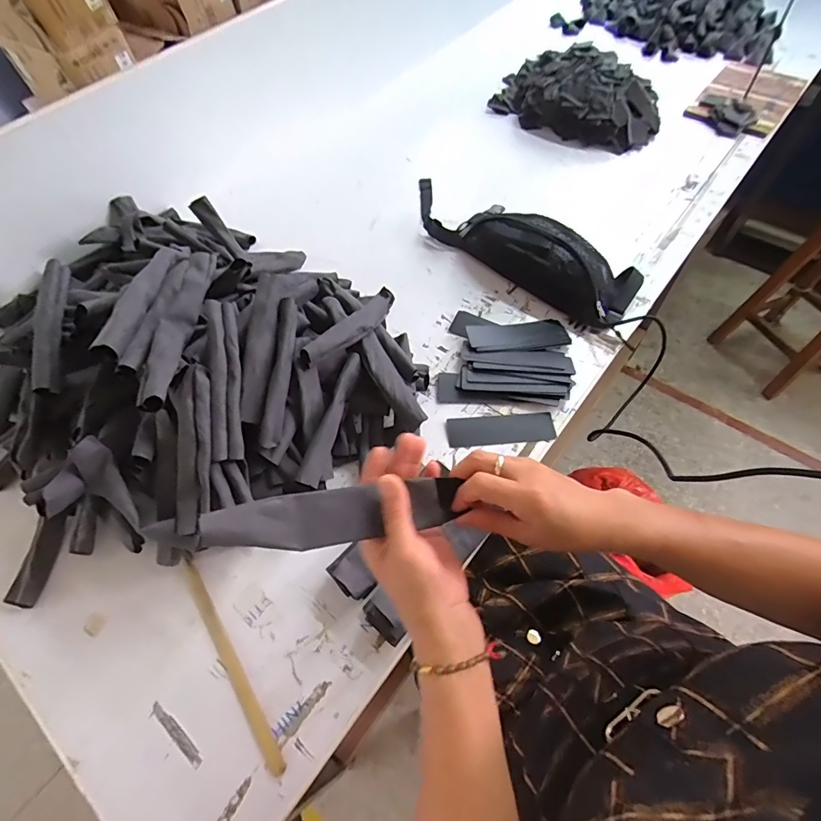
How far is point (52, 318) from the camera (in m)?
0.546
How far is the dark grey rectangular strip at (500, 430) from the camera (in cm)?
63.8
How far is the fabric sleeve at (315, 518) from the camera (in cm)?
35.6
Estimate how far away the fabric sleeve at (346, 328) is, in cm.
60.3
